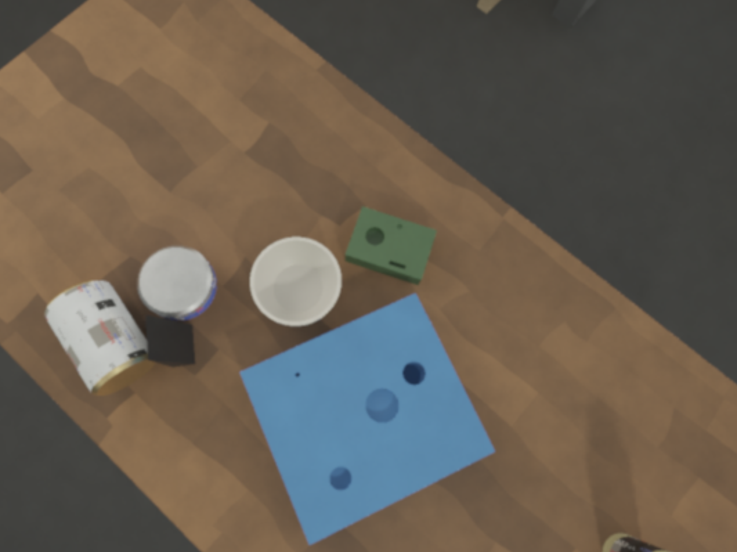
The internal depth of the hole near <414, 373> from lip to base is 36mm.
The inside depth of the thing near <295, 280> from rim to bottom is 38mm.
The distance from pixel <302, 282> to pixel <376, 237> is 107mm.
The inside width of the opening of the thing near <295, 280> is 96mm.
